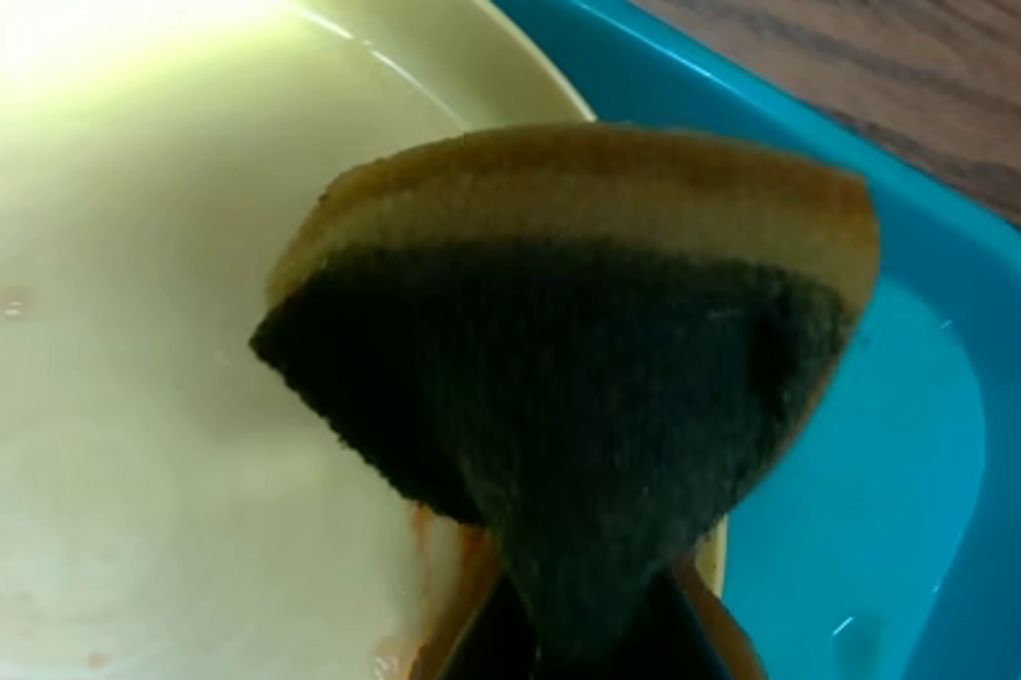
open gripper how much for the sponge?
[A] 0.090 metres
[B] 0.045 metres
[B] 0.045 metres
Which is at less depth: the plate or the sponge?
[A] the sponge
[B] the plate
[A] the sponge
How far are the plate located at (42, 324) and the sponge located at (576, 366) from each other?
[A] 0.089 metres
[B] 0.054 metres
[A] 0.089 metres
